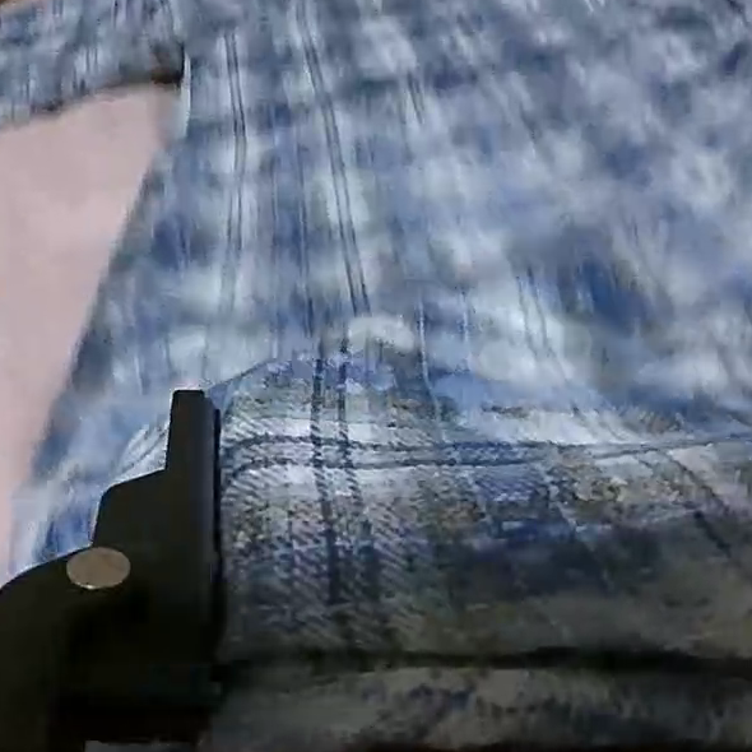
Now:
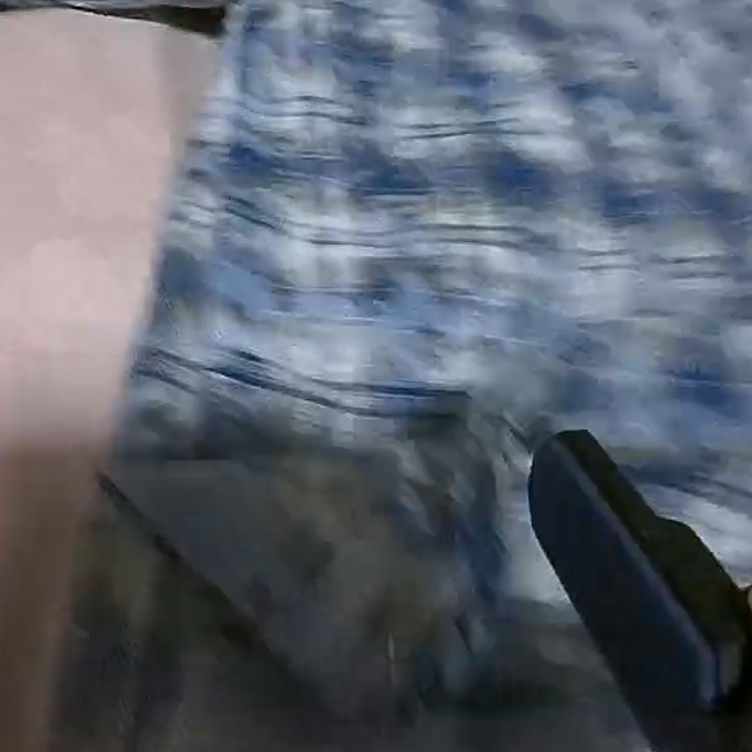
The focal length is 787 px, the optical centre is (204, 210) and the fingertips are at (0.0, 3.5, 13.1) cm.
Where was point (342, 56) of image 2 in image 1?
[259, 63]
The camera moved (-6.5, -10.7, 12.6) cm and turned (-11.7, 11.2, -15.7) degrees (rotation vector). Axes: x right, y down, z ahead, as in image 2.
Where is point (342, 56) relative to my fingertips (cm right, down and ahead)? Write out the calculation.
Match in image 1: (259, 63)
Lens distortion: small
Corrected for the turn = (259, 63) rotated by (11.7, -11.2, 15.7) degrees = (168, -110)
Parallax in x = 168 - 342 = -174 px
Pixels from centre = 168 - 204 = -36 px
Depth = (focal length * move right - pixels from centre * move ahead) / parallax = (787 * (-6.5) - (-36) * 12.6) / (-174) = (-5115.5 - (-453.6)) / (-174) = -4661.9 / (-174) = 26.8 cm
Right of the camera ~ 4.8 cm
Down from the camera ~ -5.4 cm
From the fingertips = (right, down, depth) - fingertips = (4.8, -5.4, 26.8) - (0.0, 3.5, 13.1) = (4.8, -8.9, 13.7) cm
Between the fingers? no
